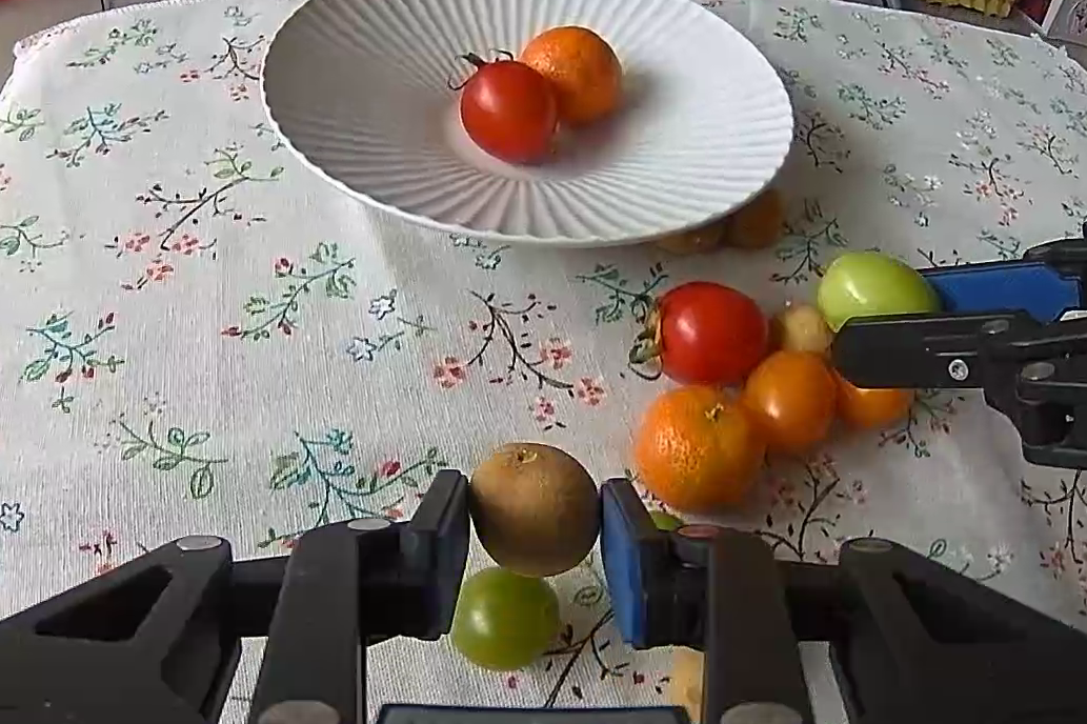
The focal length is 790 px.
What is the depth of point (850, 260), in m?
0.192
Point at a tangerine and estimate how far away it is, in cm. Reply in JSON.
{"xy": [576, 60], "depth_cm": 30.0}
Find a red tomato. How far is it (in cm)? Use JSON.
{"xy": [505, 98], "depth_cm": 28.4}
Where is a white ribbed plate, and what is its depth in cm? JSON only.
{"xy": [359, 75], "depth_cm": 30.5}
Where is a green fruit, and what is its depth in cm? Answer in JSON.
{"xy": [862, 283], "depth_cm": 18.7}
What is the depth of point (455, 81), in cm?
33.2
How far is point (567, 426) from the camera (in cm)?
23.6
